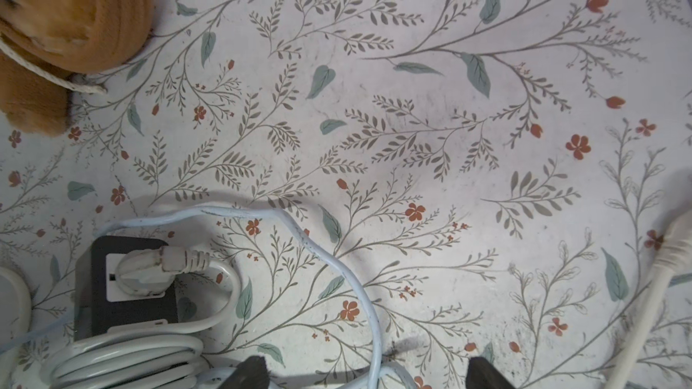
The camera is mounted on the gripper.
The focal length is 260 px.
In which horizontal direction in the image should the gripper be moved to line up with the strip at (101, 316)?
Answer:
left
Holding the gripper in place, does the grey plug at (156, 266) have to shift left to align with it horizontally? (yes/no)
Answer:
no
